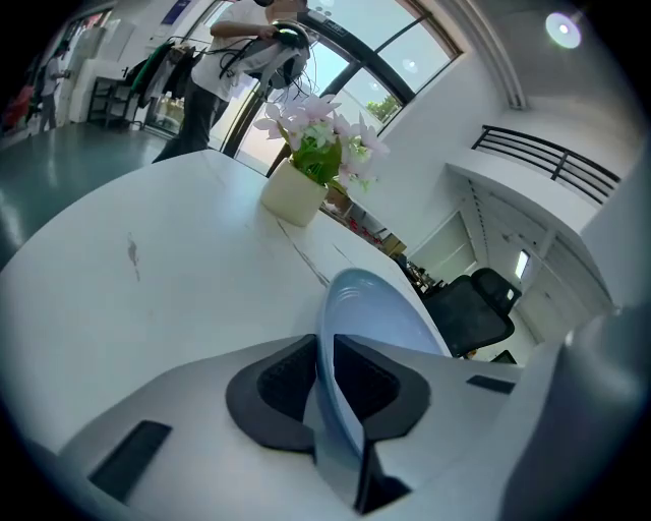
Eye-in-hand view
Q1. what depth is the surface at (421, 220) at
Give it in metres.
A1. 2.66 meters.

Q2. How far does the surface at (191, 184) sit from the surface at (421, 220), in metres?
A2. About 3.31 meters apart.

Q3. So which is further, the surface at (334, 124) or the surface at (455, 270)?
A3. My answer is the surface at (455, 270).

